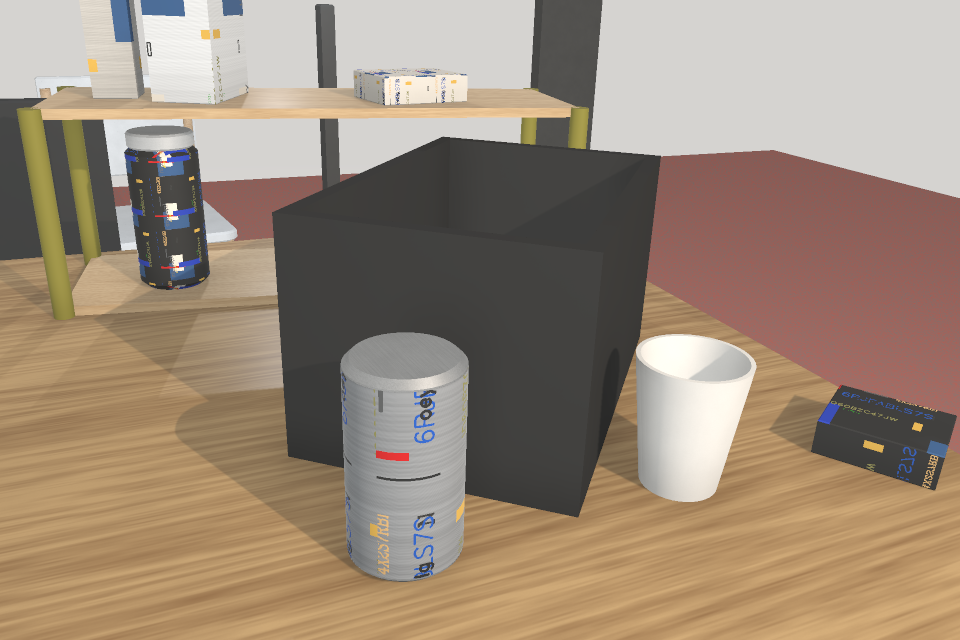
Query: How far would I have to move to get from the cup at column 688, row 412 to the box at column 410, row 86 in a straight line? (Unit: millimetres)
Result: 457
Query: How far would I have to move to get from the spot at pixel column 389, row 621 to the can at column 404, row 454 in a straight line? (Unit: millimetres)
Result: 87
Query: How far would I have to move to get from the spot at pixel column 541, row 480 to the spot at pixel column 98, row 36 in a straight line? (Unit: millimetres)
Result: 580
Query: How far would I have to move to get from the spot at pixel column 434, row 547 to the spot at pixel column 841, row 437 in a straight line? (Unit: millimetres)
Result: 307
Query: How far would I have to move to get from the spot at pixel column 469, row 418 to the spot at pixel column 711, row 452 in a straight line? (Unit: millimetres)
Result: 150
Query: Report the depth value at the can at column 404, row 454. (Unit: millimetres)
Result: 404
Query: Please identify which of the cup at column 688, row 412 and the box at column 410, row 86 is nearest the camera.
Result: cup
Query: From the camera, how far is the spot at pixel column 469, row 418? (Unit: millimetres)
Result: 496
